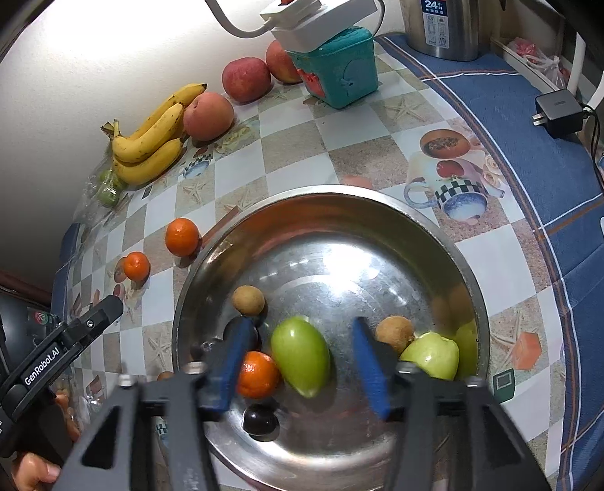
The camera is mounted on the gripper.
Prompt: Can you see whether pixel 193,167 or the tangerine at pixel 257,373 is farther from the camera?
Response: pixel 193,167

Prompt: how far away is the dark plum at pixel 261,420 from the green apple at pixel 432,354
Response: around 0.129 metres

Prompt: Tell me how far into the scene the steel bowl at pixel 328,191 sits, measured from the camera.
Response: around 0.173 metres

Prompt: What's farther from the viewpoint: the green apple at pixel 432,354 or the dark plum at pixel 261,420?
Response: the dark plum

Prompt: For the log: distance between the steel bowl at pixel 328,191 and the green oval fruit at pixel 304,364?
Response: around 0.120 metres

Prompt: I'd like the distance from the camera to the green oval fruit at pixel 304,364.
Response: around 0.136 metres

